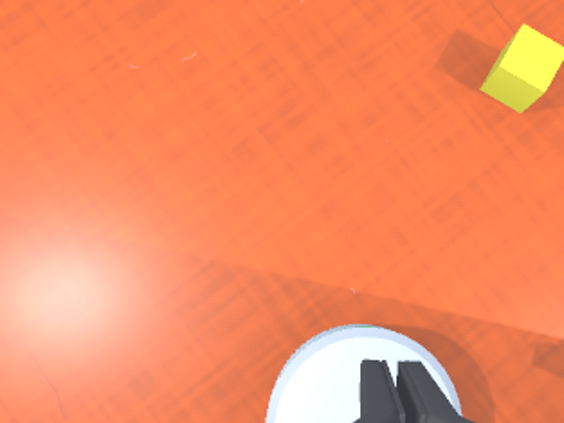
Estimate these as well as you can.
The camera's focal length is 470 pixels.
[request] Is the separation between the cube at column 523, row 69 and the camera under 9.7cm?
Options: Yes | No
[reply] No
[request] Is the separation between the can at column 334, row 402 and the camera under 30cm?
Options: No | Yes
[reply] Yes
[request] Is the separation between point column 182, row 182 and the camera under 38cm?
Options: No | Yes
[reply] Yes
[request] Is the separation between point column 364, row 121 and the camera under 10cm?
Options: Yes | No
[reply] No
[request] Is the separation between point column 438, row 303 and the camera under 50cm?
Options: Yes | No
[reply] Yes
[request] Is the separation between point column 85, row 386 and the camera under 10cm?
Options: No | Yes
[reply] No
